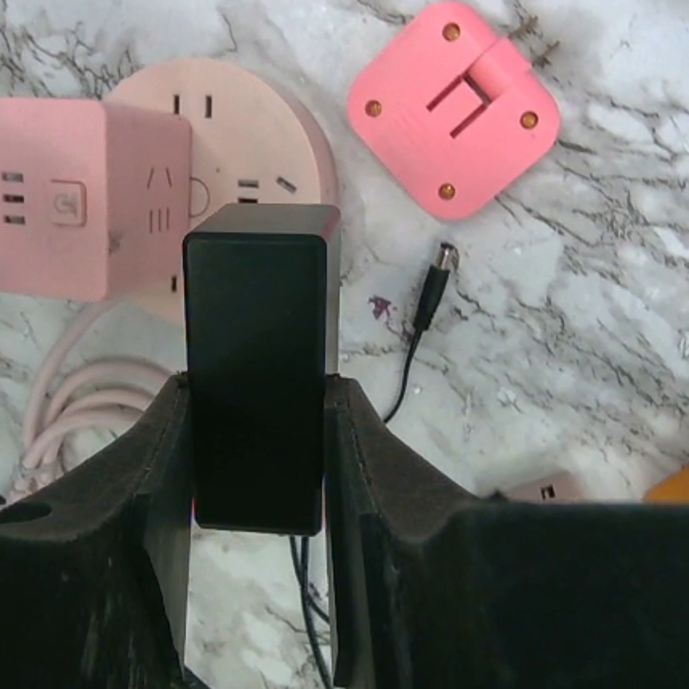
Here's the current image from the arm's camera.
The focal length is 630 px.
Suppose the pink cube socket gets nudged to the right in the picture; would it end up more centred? yes
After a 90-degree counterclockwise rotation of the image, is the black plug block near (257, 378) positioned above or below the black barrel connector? below
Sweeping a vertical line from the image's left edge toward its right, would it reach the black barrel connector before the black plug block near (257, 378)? no
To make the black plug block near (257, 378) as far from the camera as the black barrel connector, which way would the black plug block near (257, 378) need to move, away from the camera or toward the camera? away from the camera
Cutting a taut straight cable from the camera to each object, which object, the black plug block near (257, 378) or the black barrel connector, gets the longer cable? the black barrel connector
